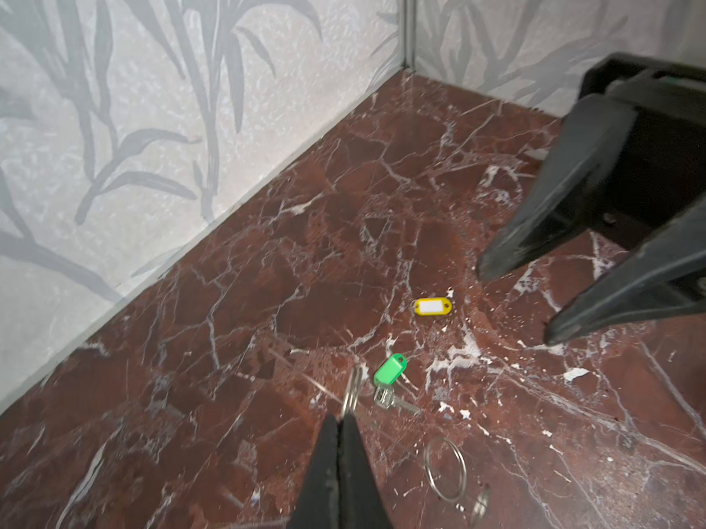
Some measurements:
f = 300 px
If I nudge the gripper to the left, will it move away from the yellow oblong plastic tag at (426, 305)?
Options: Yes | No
Yes
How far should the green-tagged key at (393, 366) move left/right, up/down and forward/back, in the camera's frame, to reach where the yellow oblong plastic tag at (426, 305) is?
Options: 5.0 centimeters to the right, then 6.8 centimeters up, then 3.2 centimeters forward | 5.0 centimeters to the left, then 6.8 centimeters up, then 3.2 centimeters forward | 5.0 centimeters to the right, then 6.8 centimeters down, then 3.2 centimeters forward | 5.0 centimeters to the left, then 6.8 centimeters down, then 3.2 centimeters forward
5.0 centimeters to the right, then 6.8 centimeters up, then 3.2 centimeters forward
